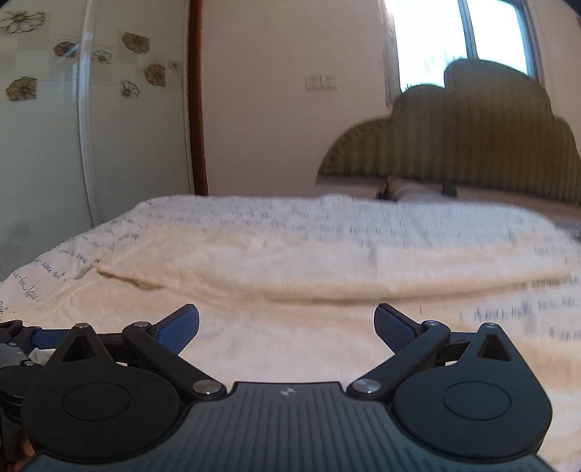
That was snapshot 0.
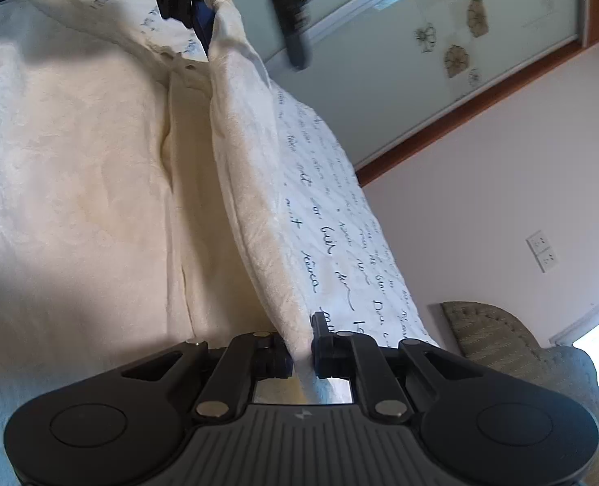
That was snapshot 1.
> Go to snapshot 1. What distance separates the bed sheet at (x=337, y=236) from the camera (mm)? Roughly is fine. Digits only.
403
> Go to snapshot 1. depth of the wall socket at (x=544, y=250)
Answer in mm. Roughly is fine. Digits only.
1028
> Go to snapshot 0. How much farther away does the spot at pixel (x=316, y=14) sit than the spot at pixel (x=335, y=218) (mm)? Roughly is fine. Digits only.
548
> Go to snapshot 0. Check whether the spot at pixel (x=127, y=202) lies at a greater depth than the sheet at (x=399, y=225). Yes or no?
yes
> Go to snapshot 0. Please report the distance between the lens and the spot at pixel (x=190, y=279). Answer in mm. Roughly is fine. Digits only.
365
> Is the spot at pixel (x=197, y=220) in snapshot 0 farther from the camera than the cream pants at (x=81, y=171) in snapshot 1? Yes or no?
yes
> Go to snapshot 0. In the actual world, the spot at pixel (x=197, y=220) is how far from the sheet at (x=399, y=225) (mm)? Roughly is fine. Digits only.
468
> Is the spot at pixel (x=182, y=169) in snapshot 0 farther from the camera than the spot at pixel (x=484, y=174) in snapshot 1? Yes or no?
yes
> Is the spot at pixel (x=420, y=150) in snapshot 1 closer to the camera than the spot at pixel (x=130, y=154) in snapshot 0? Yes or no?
no
